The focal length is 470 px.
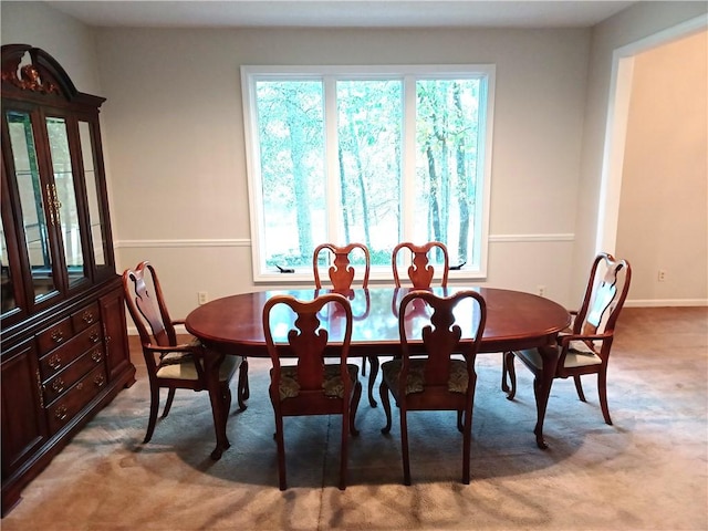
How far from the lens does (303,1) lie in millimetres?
3123

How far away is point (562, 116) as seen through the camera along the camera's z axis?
3.98 meters

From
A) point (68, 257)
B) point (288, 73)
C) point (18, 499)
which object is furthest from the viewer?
point (288, 73)

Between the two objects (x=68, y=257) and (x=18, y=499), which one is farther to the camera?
(x=68, y=257)

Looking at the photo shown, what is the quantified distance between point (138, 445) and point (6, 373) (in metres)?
0.77

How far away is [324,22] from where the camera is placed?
11.7ft

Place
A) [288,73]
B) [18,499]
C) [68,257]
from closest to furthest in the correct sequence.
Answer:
[18,499] → [68,257] → [288,73]

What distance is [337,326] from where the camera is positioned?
2.29 metres

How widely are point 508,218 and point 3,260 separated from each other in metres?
3.62

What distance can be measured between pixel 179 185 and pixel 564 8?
129 inches

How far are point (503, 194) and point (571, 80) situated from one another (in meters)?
1.07

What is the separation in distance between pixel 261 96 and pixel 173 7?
94 cm

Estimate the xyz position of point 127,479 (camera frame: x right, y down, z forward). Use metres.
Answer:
(-1.08, 1.02, 2.23)

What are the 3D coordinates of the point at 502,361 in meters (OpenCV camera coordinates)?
(1.04, 0.67, 3.25)

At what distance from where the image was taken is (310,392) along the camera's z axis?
2107 mm

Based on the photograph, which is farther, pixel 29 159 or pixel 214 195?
pixel 214 195

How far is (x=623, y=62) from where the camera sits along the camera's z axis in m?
3.46

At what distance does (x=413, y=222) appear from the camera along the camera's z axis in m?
4.16

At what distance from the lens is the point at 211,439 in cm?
255

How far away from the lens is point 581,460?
2.32 metres

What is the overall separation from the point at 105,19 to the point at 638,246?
5014mm

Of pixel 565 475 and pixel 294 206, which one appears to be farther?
pixel 294 206

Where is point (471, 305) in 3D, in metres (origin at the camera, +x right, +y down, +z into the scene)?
(0.66, 0.23, 2.60)
